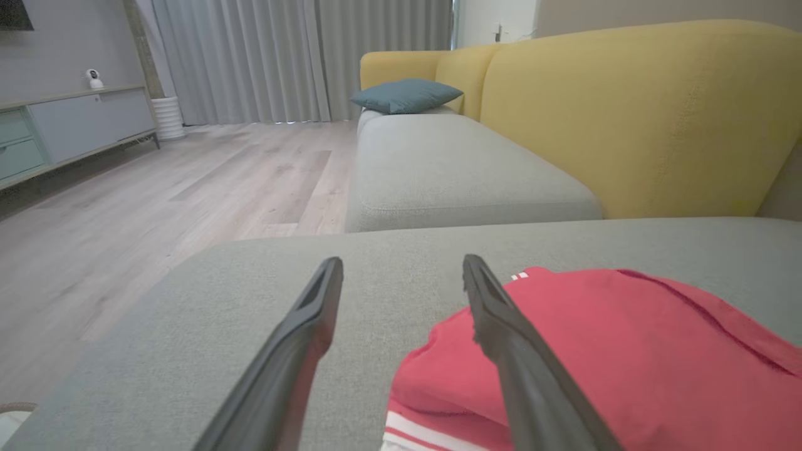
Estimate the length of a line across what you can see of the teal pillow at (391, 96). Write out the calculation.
Real span: about 63.5 cm
Edges: (351, 98), (461, 94)
Span in pixels = sqrt((461 - 351)^2 + (98 - 94)^2) = 110 px
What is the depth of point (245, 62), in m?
3.168
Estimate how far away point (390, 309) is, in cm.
30.1
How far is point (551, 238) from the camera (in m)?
0.421
